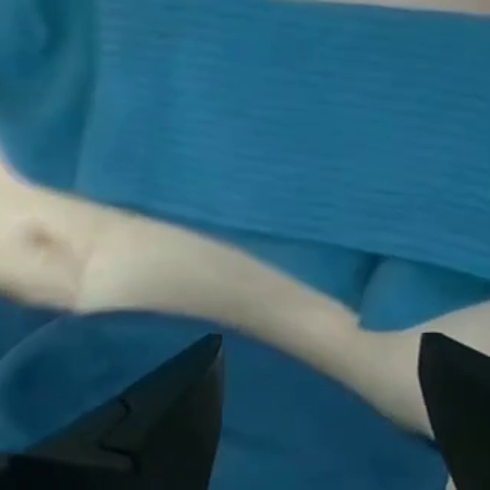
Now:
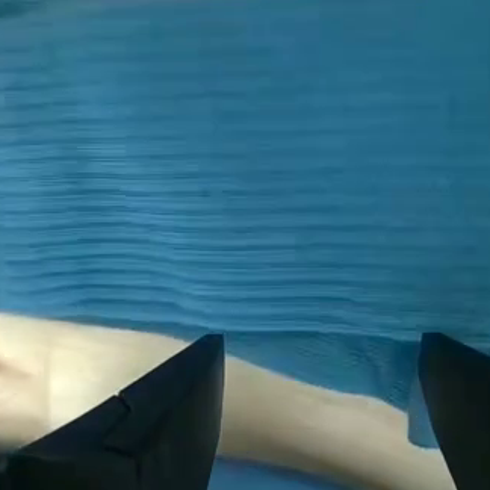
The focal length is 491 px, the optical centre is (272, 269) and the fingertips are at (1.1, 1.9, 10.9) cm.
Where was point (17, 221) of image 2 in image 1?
[108, 126]
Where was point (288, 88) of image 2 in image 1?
[320, 66]
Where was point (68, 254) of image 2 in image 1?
[138, 157]
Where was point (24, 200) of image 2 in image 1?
[117, 110]
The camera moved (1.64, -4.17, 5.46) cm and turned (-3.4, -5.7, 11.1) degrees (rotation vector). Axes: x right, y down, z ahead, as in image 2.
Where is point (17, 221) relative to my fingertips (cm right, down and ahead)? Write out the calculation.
Same point in image 1: (108, 126)
Lens distortion: small
With the camera's turn undone = (108, 126) rotated by (3.4, 5.7, -11.1) degrees = (132, 128)
Shift in x = 132 − 17 = 115 px
Pixels from centre = 132 − 272 = -140 px
Depth = (focal length × move right − pixels from centre × move ahead) / shift = (491 × 1.64 − (-140) × 5.46) / 115 = (805.24 − (-764.4)) / 115 = 1569.64 / 115 = 13.6 cm
Right of the camera = (x − centre x) × depth / focal length = (17 − 272) × 13.6 / 491 = -7.1 cm
Down from the camera = (y − centre y) × depth / focal length = (221 − 269) × 13.6 / 491 = -1.3 cm
From the fingertips = (right, down, depth) − fingertips = (-7.1, -1.3, 13.6) − (1.1, 1.9, 10.9) = (-8.2, -3.2, 2.7) cm
If I closed now, would that point be between the fingertips? no
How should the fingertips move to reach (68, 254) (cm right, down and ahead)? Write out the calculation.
Same point in image 1: (138, 157)
Lens distortion: small
With the camera's turn undone = (138, 157) rotated by (3.4, 5.7, -11.1) degrees = (166, 152)
Shift in y = 152 − 254 = -102 px
Pixels from centre = 152 − 269 = -117 px
Depth = (focal length × move down − pixels from centre × move ahead) / shift = (491 × (-4.17) − (-117) × 5.46) / (-102) = (-2047.47 − (-638.82)) / (-102) = -1408.65 / (-102) = 13.8 cm
Right of the camera = (x − centre x) × depth / focal length = (68 − 272) × 13.8 / 491 = -5.7 cm
Down from the camera = (y − centre y) × depth / focal length = (254 − 269) × 13.8 / 491 = -0.4 cm
From the fingertips = (right, down, depth) − fingertips = (-5.7, -0.4, 13.8) − (1.1, 1.9, 10.9) = (-6.8, -2.3, 2.9) cm
If I closed now, would that point be between the fingertips? no
